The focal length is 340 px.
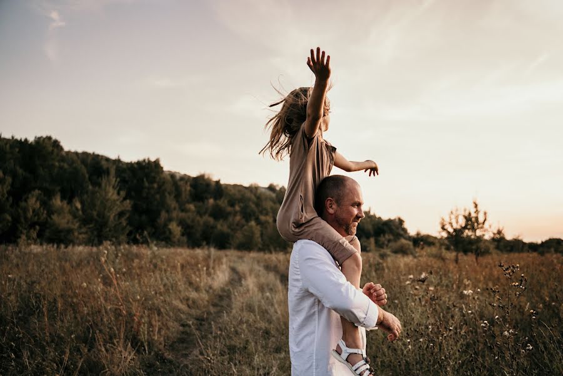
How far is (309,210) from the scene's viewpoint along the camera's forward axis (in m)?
1.89

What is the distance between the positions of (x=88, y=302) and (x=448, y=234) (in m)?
14.3

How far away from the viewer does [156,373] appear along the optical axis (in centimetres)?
412

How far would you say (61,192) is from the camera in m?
31.7

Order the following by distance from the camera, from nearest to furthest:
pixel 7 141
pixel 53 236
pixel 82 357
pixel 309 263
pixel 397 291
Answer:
pixel 309 263 < pixel 82 357 < pixel 397 291 < pixel 53 236 < pixel 7 141

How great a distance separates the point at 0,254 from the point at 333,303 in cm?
1080

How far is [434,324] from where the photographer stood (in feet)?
11.8

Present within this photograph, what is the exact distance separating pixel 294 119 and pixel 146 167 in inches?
1441

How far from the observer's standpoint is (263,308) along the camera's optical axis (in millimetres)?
6594

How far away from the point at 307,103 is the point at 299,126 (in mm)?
180

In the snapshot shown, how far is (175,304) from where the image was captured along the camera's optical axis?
6.29 metres

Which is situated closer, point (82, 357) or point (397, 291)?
point (82, 357)

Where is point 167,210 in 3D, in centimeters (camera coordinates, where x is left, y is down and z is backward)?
(1165, 233, -3503)

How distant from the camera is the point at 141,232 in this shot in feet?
104

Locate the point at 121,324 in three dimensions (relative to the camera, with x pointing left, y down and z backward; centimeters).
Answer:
(218, 185, -468)

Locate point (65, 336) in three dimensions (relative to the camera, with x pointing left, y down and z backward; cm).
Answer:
(266, 182, -423)

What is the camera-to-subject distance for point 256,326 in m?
5.71

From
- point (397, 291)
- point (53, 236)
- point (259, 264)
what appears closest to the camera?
point (397, 291)

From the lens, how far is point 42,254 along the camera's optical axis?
9891mm

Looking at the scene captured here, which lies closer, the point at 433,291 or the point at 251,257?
the point at 433,291

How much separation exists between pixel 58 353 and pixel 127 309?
45.5 inches

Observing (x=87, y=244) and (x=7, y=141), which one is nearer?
(x=87, y=244)

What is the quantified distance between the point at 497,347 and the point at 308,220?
2489 mm
